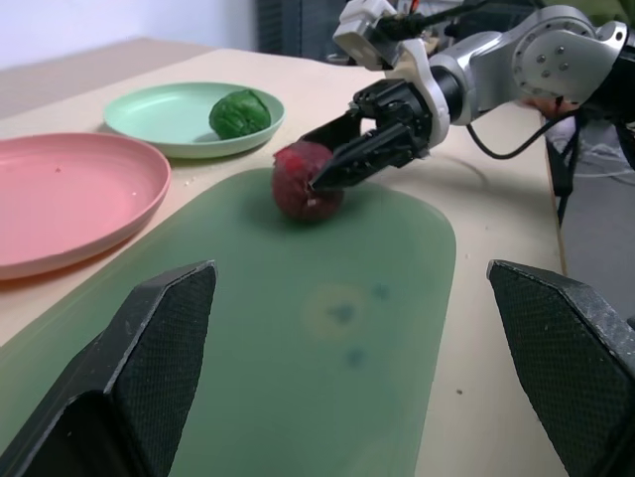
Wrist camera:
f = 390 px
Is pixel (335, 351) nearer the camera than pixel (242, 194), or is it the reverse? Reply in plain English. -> I'd say pixel (335, 351).
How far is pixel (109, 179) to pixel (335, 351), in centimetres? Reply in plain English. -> They're about 25.5 centimeters apart.
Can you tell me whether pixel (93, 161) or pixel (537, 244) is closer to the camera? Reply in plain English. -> Looks like pixel (537, 244).
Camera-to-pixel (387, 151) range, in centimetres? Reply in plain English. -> The camera is 27.5 centimeters from pixel (387, 151).
